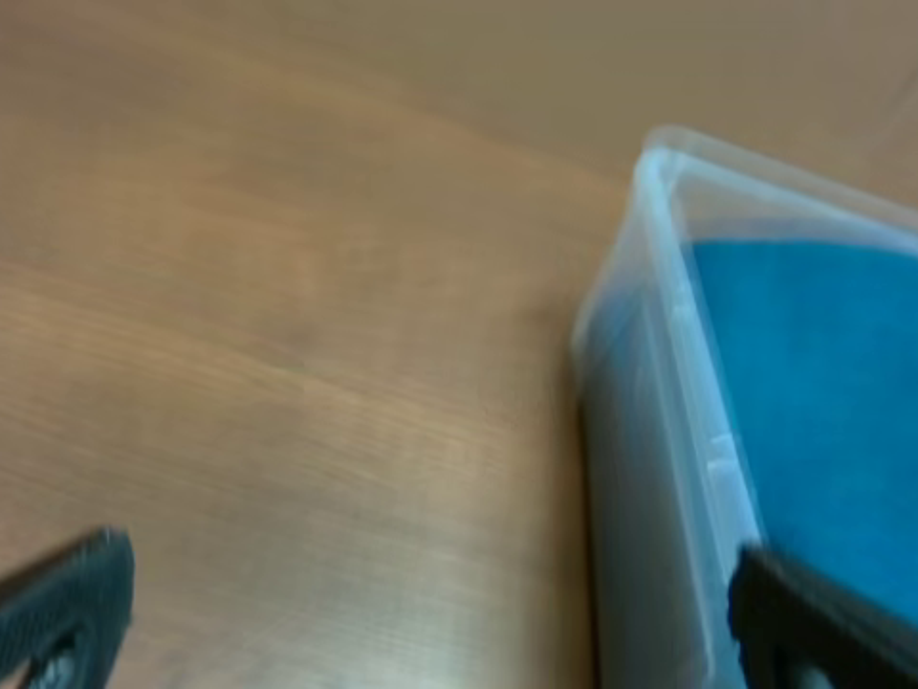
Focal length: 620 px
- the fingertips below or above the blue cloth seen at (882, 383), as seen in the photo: below
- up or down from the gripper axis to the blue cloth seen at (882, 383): down
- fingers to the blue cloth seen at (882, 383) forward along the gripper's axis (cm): 17
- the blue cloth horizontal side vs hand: right
